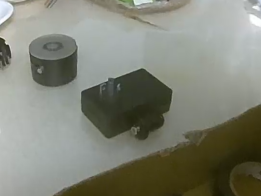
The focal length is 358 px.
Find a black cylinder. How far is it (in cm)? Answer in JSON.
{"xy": [53, 59], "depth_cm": 39.9}
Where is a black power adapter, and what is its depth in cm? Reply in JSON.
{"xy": [126, 101], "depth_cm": 35.8}
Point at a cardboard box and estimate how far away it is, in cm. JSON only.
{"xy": [121, 179], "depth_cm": 24.2}
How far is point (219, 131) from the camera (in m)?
0.269
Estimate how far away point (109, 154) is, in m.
0.346
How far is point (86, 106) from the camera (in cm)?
36.9
